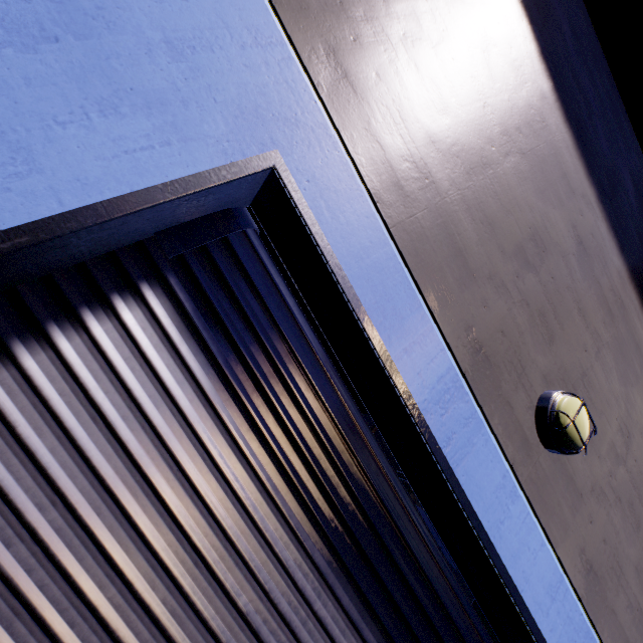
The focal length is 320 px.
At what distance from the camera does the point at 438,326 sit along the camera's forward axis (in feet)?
6.84

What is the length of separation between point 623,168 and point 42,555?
6.30 m

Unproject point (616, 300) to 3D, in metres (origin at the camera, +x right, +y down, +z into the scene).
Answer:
(3.11, -0.22, 3.39)

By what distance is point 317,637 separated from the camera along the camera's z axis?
1.77 metres

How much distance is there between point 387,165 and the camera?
2.06 m

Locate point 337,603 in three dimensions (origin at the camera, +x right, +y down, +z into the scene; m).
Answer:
(0.09, 1.62, 1.85)

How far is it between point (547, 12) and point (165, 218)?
4850 mm

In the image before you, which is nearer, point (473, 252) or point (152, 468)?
point (152, 468)

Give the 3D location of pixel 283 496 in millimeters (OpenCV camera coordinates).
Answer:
(-210, 976, 1790)

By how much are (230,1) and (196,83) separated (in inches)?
22.7

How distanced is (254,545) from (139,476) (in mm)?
697

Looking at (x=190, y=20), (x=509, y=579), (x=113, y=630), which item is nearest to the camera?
(x=113, y=630)

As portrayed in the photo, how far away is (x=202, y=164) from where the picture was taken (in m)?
1.49

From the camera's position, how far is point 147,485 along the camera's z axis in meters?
1.50

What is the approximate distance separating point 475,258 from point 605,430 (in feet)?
6.92

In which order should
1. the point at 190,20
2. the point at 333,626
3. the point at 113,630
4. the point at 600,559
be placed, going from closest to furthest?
the point at 113,630 < the point at 190,20 < the point at 333,626 < the point at 600,559

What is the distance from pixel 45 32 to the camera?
49.9 inches

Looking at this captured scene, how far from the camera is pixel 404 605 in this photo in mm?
2057

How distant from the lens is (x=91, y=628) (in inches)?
52.7

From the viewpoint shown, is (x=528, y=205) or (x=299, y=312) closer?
(x=299, y=312)

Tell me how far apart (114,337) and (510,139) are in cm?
340

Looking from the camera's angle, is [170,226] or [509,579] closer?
[170,226]

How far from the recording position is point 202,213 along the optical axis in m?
1.74
